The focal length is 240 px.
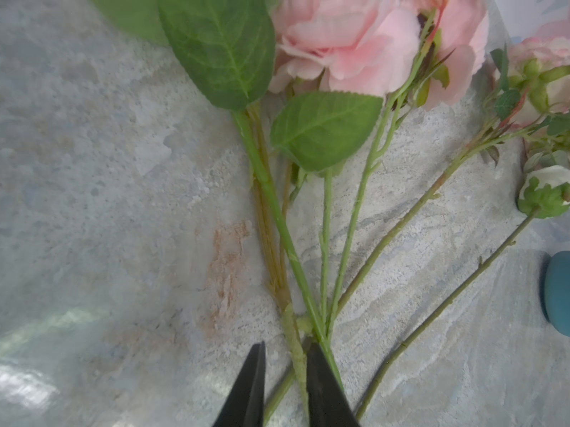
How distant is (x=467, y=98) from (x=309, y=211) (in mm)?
214

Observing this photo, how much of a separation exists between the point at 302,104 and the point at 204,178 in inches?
2.28

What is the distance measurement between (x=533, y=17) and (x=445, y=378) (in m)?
0.40

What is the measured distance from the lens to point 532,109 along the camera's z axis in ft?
0.80

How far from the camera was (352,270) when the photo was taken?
6.30 inches

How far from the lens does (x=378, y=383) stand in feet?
0.53

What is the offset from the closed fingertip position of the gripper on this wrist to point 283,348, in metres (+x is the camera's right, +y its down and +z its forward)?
(0.000, 0.019, 0.041)

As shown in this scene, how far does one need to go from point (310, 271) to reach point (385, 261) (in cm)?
6.6

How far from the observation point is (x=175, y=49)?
0.315 feet

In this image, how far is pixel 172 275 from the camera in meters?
0.11

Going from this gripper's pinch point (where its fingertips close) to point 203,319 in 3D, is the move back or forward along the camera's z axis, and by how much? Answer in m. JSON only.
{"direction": "forward", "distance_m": 0.024}

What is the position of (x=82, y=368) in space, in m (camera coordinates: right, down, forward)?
(-0.082, 0.058, 0.095)

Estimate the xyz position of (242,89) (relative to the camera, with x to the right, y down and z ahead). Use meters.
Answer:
(-0.018, -0.049, 0.103)

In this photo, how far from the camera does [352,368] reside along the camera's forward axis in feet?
0.51

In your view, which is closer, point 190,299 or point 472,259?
point 190,299

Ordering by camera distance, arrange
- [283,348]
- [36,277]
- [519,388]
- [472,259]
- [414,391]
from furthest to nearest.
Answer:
[519,388] > [472,259] > [414,391] > [283,348] > [36,277]

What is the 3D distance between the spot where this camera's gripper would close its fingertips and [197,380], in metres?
0.05

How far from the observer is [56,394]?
0.299 feet

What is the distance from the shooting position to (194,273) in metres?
0.12

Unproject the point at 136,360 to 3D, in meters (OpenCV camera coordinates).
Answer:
(-0.065, 0.060, 0.104)

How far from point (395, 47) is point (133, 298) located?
0.520ft

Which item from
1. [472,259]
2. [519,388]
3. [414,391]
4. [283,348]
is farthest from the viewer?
[519,388]

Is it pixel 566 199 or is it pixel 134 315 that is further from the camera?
pixel 566 199

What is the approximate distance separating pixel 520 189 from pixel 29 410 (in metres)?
0.43

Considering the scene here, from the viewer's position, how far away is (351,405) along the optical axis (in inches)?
6.05

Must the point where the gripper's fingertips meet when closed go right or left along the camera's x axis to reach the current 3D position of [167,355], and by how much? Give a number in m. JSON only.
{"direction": "left", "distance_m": 0.054}
